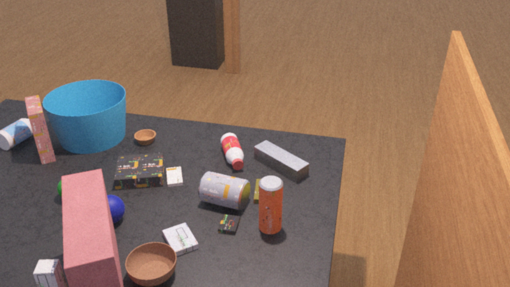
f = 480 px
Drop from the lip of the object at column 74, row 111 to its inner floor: 5 inches
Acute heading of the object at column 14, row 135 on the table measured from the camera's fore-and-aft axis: 25°
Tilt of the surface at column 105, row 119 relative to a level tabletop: 83°
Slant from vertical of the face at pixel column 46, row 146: 0°
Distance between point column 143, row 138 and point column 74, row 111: 10 inches
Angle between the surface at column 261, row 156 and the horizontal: 90°
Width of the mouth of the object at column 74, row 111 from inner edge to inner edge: 9 inches
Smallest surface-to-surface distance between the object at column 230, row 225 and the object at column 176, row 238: 2 inches
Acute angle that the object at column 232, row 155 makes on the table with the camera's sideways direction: 76°
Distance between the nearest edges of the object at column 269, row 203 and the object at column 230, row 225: 2 inches
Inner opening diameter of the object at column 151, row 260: 4 inches
